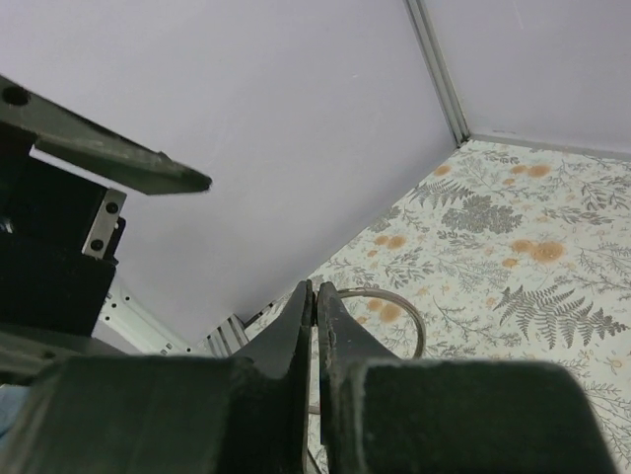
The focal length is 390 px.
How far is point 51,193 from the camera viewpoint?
0.600 ft

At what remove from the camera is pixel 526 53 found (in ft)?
2.320

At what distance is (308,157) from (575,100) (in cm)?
51.8

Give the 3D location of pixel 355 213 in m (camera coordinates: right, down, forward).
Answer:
(0.089, -0.068, 0.950)

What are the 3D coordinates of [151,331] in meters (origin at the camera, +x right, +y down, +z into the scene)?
(-0.226, 0.121, 0.518)

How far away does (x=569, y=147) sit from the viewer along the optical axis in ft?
2.442

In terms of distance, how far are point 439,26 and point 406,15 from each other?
0.244ft

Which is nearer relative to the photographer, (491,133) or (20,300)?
(20,300)

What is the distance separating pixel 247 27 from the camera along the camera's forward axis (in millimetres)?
713

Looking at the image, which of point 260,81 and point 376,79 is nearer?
point 260,81

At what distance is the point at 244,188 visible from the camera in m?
0.812

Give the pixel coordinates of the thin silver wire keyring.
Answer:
(407,314)

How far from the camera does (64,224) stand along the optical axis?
0.185 m

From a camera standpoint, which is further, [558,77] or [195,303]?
[195,303]

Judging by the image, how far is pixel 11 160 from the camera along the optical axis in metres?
0.161

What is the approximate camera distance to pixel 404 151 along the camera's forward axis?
95.1cm

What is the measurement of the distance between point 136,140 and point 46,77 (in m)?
0.157
